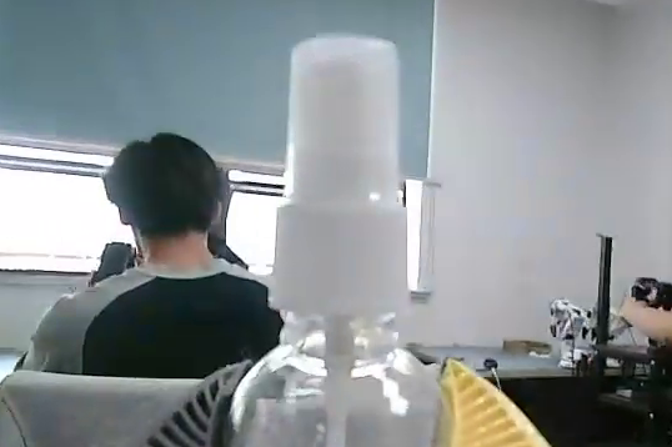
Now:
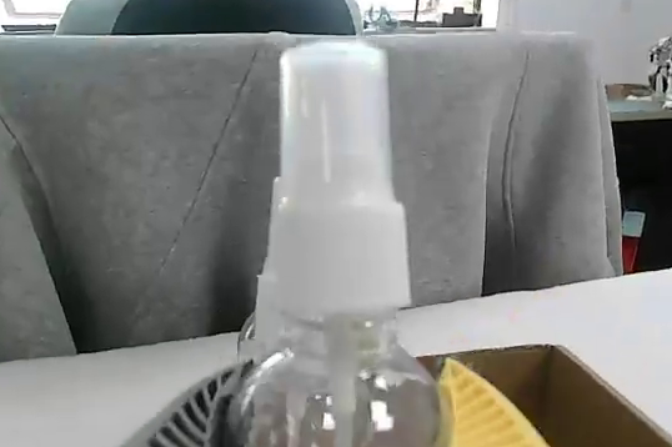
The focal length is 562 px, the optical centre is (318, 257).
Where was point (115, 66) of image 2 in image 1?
[117, 403]
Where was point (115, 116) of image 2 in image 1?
[110, 438]
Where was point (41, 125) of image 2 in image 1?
[53, 444]
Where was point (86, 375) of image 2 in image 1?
out of view
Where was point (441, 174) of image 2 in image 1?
out of view
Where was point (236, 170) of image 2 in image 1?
out of view
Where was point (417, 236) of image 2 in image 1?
out of view
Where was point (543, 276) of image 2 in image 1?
out of view
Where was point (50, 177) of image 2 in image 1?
out of view
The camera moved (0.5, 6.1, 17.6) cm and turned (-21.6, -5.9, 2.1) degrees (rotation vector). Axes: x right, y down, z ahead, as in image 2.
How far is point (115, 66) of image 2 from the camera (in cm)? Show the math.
Same point in image 1: (117, 403)
Lens distortion: small
Corrected for the turn = (117, 403) rotated by (21.6, 5.9, -2.1) degrees = (186, 192)
Disparity in y = 192 - 66 = 126 px
Pixels from centre = 192 - 257 = -65 px
Depth = (focal length * move down - pixels from centre * move ahead) / disparity = (562 * 6.1 - (-65) * 17.6) / 126 = (3428.2 - (-1144)) / 126 = 4572.2 / 126 = 36.3 cm
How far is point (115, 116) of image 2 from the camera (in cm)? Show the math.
Same point in image 1: (110, 438)
Lens distortion: small
Corrected for the turn = (110, 438) rotated by (21.6, 5.9, -2.1) degrees = (185, 224)
Disparity in y = 224 - 116 = 108 px
Pixels from centre = 224 - 257 = -33 px
Depth = (focal length * move down - pixels from centre * move ahead) / disparity = (562 * 6.1 - (-33) * 17.6) / 108 = (3428.2 - (-580.8)) / 108 = 4009 / 108 = 37.1 cm
